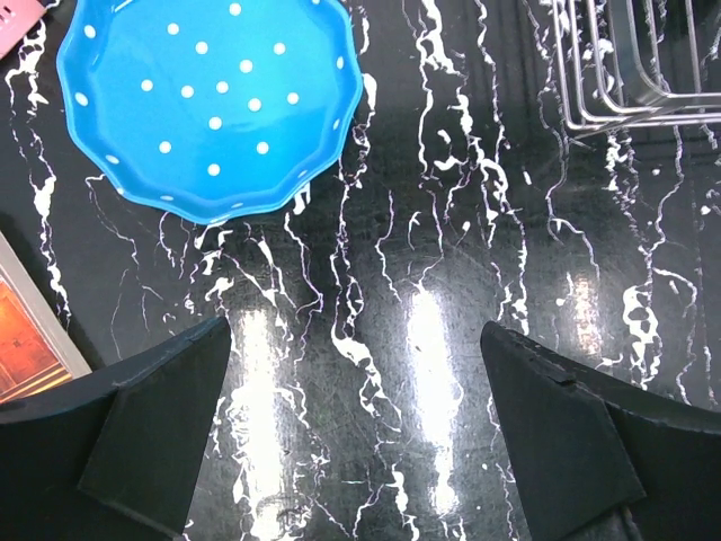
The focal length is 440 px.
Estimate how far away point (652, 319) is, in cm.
32.9
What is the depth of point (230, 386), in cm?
30.7
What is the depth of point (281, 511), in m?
0.308
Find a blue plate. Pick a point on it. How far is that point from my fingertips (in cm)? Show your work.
Where the fingertips would meet: pixel (356, 331), depth: about 14.9 cm
Blue plate: pixel (211, 106), depth: about 30.2 cm
Forward = object depth - fingertip depth = 30.2 - 14.9 = 15.3 cm
Right of the fingertips: about -10.3 cm
Down from the fingertips: about -13.6 cm
Distance = sqrt(forward^2 + right^2 + down^2) = sqrt(15.3^2 + (-10.3)^2 + (-13.6)^2) = 22.9 cm
